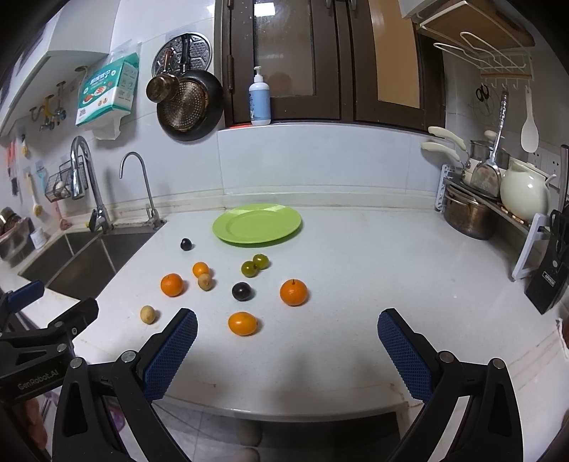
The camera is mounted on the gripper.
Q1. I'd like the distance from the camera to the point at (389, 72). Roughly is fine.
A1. ~489 mm

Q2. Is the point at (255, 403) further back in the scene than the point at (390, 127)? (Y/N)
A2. N

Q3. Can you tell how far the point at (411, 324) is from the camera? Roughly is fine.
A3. ~267 mm

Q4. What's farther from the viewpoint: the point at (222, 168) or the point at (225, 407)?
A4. The point at (222, 168)

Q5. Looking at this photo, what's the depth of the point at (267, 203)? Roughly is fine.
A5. ~658 mm

